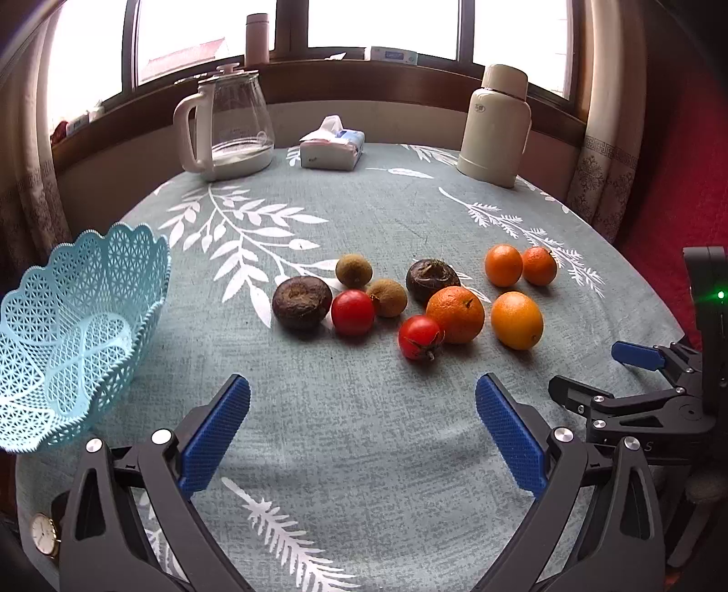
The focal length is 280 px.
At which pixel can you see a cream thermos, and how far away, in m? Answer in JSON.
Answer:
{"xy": [493, 127], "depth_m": 0.394}

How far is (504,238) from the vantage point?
298 millimetres

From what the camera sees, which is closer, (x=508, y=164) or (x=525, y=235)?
(x=525, y=235)

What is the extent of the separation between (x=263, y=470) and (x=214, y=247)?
0.22m

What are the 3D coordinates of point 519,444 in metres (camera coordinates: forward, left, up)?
(0.070, -0.050, -0.046)

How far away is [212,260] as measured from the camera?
0.24 metres

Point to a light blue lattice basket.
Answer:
(68, 337)

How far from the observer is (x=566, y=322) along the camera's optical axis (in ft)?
0.66

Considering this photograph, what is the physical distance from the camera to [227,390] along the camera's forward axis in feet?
0.31

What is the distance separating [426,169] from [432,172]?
0.070 ft

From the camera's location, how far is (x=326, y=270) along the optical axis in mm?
235

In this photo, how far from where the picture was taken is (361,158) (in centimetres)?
48.8

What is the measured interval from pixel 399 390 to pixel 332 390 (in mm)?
38

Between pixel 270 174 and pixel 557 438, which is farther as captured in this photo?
pixel 270 174

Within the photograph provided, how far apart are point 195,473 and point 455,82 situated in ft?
2.89

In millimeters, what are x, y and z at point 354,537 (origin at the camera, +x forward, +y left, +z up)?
(96, 3, -112)

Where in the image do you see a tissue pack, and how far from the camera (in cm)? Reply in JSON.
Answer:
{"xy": [331, 148], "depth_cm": 40.8}

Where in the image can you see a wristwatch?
[46,533]

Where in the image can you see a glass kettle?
(227, 127)

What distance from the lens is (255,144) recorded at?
425 millimetres

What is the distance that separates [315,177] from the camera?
1.260 feet

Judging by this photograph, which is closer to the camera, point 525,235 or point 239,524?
point 239,524
